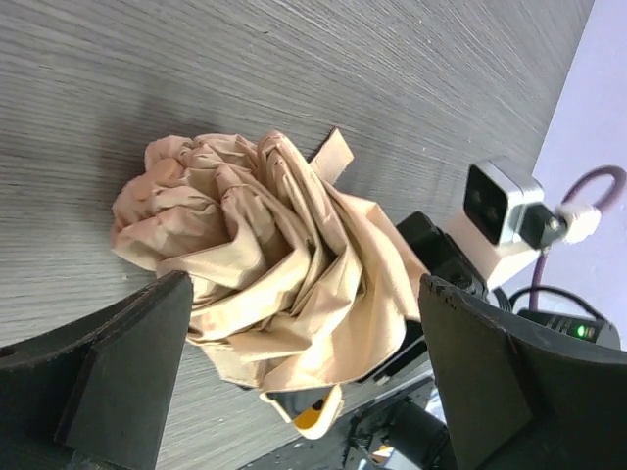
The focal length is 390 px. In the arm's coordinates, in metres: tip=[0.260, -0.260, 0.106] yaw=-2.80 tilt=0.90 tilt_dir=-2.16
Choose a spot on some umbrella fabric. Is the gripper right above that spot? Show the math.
Umbrella fabric: pixel (265, 265)
Spot straight below the gripper: (274, 268)
Gap right in the picture ≈ -0.006 m
Gap up in the picture ≈ 0.004 m
Picture right, in the arm's axes = (cos(yaw), sin(yaw)) = (cos(-2.80), sin(-2.80)) = (-0.942, -0.335)
Picture up, in the arm's axes = (-sin(yaw), cos(yaw)) = (0.335, -0.942)
Move = gap right * picture right + gap up * picture up = -0.006 * (-0.942, -0.335) + 0.004 * (0.335, -0.942) = (0.007, -0.002) m
New position = tip + move = (0.260, -0.260) + (0.007, -0.002) = (0.267, -0.262) m
Distance to move = sqrt(0.007^2 + (-0.002)^2) = 0.007 m
Lined up (within 0.02 m)? 0.007 < 0.02, so yes
